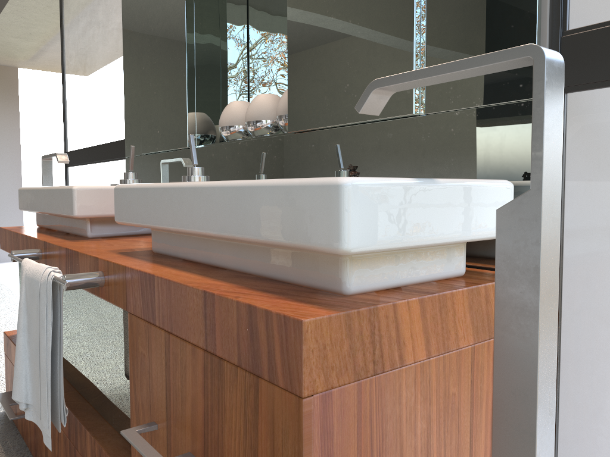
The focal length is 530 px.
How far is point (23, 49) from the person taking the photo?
18.0 feet

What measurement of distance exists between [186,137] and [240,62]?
34 centimetres

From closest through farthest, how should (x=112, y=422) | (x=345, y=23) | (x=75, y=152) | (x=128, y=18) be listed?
1. (x=345, y=23)
2. (x=112, y=422)
3. (x=128, y=18)
4. (x=75, y=152)

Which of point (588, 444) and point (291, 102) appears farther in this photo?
point (588, 444)

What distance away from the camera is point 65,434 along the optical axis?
1336mm

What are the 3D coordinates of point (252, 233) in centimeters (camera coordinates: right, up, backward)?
(-7, -1, -72)

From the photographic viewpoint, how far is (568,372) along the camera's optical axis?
14.6ft

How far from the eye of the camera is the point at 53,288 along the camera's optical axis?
1.12 m

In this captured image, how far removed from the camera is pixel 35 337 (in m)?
1.14

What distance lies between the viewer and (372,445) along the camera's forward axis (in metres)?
0.62

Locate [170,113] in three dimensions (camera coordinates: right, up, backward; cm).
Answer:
(-46, 38, -181)

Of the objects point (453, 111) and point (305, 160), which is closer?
point (453, 111)

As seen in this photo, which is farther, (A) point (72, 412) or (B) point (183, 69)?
(B) point (183, 69)

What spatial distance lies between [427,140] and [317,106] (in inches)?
12.3

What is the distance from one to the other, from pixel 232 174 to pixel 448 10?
80 centimetres

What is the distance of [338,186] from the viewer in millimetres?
583

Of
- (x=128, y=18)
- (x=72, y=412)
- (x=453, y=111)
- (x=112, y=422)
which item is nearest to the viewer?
(x=453, y=111)

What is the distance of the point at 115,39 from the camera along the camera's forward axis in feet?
24.5

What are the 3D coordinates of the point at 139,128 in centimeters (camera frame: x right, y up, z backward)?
(-66, 38, -209)

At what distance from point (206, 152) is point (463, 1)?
3.16ft

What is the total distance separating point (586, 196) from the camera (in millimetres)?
4708

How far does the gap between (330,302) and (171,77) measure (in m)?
1.39

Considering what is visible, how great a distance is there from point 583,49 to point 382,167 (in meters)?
0.42
